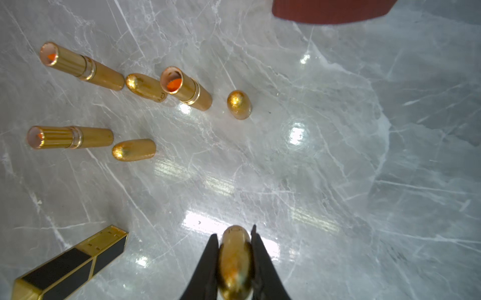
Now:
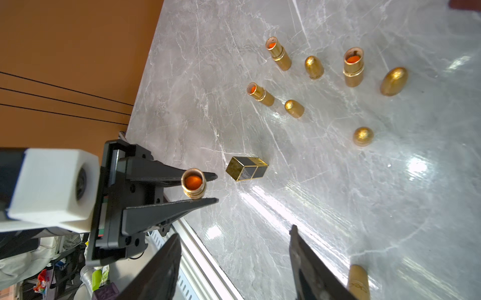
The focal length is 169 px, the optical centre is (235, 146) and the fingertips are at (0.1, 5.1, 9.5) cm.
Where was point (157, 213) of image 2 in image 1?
out of view
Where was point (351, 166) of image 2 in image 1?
[223, 211]
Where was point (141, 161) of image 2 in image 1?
out of view
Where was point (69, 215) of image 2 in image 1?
out of view
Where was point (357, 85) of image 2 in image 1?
[209, 108]
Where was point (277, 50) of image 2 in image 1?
[75, 65]
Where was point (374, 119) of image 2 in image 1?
[233, 149]
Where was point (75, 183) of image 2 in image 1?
out of view
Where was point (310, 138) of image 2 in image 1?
[172, 184]
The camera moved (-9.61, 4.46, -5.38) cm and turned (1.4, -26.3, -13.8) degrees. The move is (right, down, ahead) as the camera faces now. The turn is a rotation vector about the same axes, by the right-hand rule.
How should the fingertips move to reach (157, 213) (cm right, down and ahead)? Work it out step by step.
In image 1: out of view, so can't triangulate
Depth ≈ 14.5 cm
Right of the camera ≈ -6.7 cm
Down from the camera ≈ 5.3 cm
From the fingertips = (right, down, depth) − fingertips = (-6.7, 5.3, 14.5) − (0.1, 5.1, 9.5) = (-6.8, 0.2, 5.0) cm
Between the fingers? no
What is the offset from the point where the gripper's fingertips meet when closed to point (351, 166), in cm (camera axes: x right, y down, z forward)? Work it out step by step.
In image 1: (223, 211)
Lens distortion: small
Without the rotation = (223, 211) rotated by (-1.4, 26.3, 13.8) degrees = (286, 224)
Parallax in x = 286 − 351 = -65 px
Pixels from centre = 286 − 235 = 51 px
Depth = (focal length × move right − pixels from centre × move ahead) ÷ parallax = (169 × (-9.61) − 51 × (-5.38)) ÷ (-65) = (-1624.09 − (-274.38)) ÷ (-65) = -1349.71 ÷ (-65) = 20.8 cm
Right of the camera ≈ 14.4 cm
Down from the camera ≈ 2.3 cm
From the fingertips = (right, down, depth) − fingertips = (14.4, 2.3, 20.8) − (0.1, 5.1, 9.5) = (14.3, -2.8, 11.3) cm
Between the fingers? no
